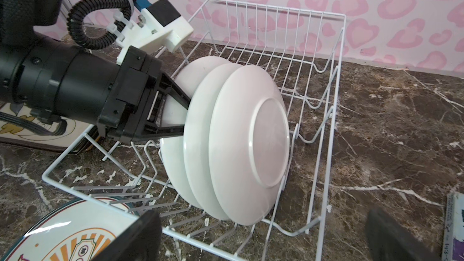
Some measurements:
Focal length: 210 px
[request] how far left-right is the large round plate at (198, 69) relative to the hand
[mm] Digits only. Count left as positive.
[reply] 76
[request] how far ahead along the gripper direction is the large round plate at (198, 69)
[mm] Digits only.
[reply] 188
[request] Give the up/down error between the gripper's forward axis and the large round plate at (198, 69), measured in the wrist camera view. [mm] Digits only. Positive means up.
[reply] 2
